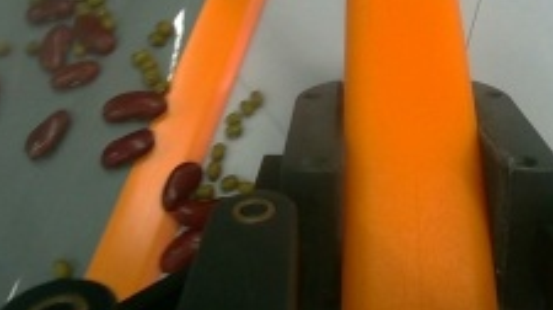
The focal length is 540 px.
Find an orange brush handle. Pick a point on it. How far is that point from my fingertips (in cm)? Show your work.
Where the fingertips would meet: at (392, 126), depth ~ 11.2 cm
Orange brush handle: at (419, 303), depth ~ 7.3 cm
Forward = object depth - fingertip depth = 7.3 - 11.2 = -3.9 cm
Right of the fingertips ~ 0.0 cm
Down from the fingertips ~ 2.2 cm
Total distance = sqrt(forward**2 + right**2 + down**2) = sqrt((-3.9)**2 + 0.0**2 + 2.2**2) = 4.5 cm
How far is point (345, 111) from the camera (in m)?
0.09
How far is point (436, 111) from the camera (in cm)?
8.9
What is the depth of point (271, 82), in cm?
16.9
